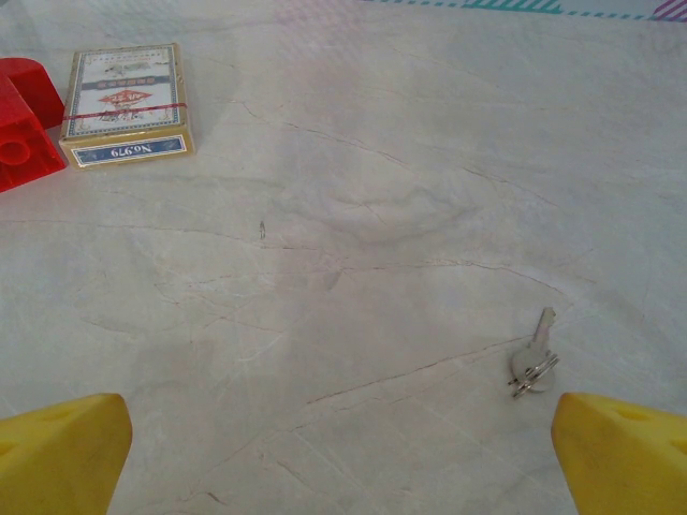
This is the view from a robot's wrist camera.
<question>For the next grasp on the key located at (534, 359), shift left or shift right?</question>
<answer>I'd say right.</answer>
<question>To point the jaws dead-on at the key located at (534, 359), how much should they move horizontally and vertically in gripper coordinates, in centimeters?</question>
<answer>Go 7 centimeters to the right and 3 centimeters down.</answer>
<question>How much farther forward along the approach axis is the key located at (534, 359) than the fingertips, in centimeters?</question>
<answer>It's 6 centimeters.</answer>
